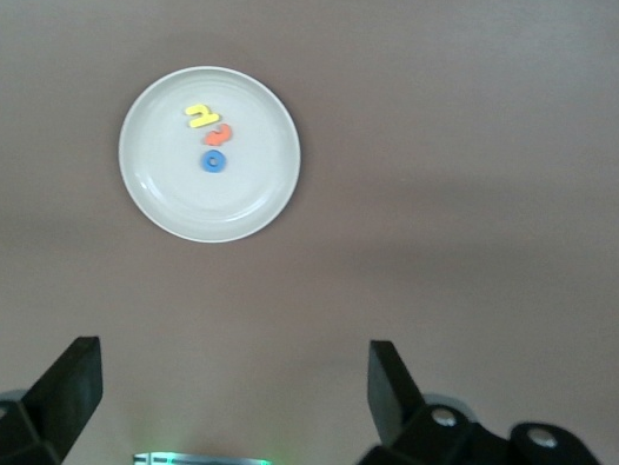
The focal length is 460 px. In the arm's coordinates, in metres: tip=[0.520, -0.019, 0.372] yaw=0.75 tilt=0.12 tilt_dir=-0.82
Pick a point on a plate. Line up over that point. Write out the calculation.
Plate: at (210, 144)
Going straight down, the gripper lands at: (255, 161)
Gap right in the image ≈ -0.051 m
Gap up in the image ≈ 0.022 m
Image right, in the arm's axes = (cos(yaw), sin(yaw)) = (cos(0.75), sin(0.75)) = (0.732, 0.682)
Image up, in the arm's axes = (-sin(yaw), cos(yaw)) = (-0.682, 0.732)
Move = gap right * image right + gap up * image up = -0.051 * (0.732, 0.682) + 0.022 * (-0.682, 0.732) = (-0.052, -0.019) m
Goal = tip + move = (0.520, -0.019) + (-0.052, -0.019) = (0.468, -0.038) m
Distance to move = sqrt((-0.052)^2 + (-0.019)^2) = 0.055 m
Already lined up (within 0.02 m)? 0.055 >= 0.02, so no
